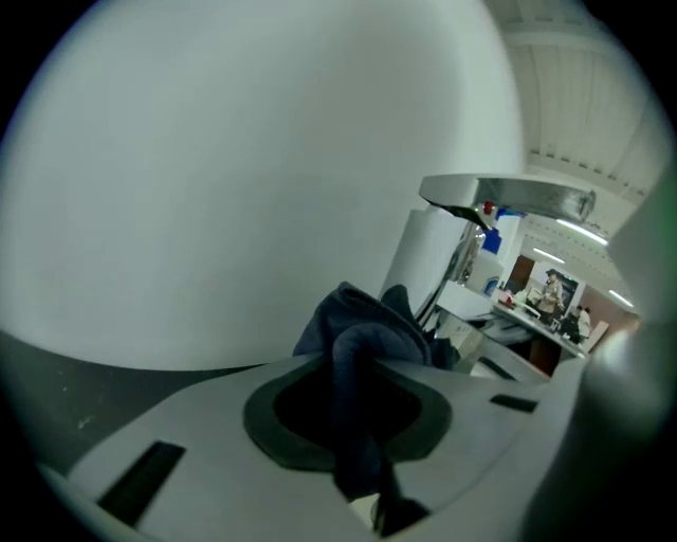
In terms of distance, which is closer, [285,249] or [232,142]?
[232,142]

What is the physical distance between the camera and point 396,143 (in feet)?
0.400

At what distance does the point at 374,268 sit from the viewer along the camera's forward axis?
0.561 ft

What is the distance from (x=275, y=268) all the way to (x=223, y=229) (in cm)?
4.5

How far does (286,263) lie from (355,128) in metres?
0.118

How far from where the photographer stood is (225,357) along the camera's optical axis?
0.374 feet

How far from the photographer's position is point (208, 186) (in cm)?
6.9

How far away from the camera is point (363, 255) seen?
0.514ft

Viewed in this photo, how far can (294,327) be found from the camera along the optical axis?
145 millimetres

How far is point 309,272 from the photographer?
0.131m

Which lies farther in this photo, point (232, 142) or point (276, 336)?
point (276, 336)

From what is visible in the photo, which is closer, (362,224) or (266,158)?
(266,158)

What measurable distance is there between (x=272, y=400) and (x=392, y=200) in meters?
0.177

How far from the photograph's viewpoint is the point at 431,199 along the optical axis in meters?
0.090

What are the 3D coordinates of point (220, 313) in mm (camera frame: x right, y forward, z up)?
(-89, 100, -31)

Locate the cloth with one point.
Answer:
(349, 319)

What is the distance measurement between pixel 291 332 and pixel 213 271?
0.090 metres

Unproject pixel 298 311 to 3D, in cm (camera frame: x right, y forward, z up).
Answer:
(-3.8, 14.1, -3.7)
